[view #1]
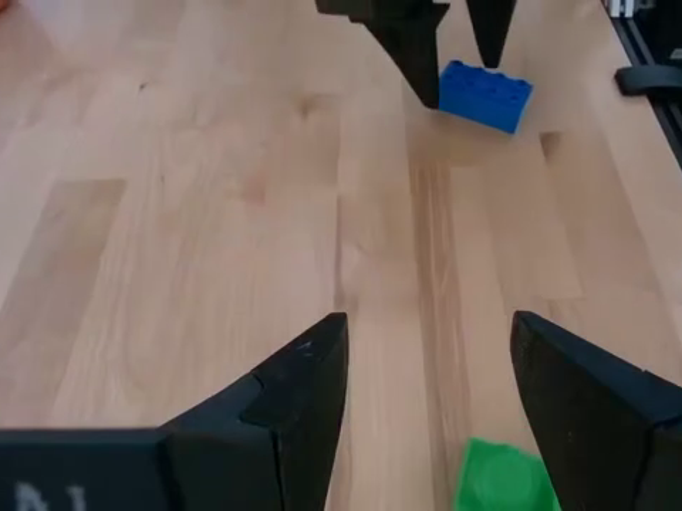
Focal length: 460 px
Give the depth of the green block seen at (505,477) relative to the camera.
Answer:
approximately 7 inches
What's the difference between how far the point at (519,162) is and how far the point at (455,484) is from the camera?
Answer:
approximately 4 inches
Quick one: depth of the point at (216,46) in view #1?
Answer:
approximately 15 inches
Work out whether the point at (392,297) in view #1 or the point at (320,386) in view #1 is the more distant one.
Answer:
the point at (392,297) in view #1
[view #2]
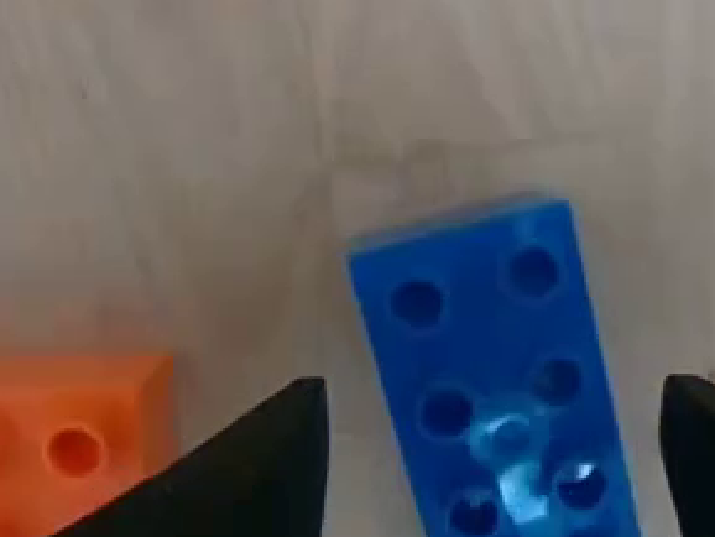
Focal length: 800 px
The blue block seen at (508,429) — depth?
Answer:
approximately 4 inches
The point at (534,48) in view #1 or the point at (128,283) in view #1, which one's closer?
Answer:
the point at (128,283) in view #1
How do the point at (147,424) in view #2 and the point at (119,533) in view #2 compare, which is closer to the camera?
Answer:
the point at (119,533) in view #2
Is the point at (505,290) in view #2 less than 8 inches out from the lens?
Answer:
yes
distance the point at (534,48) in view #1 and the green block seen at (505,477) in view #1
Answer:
approximately 13 inches
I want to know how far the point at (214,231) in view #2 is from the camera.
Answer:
approximately 5 inches
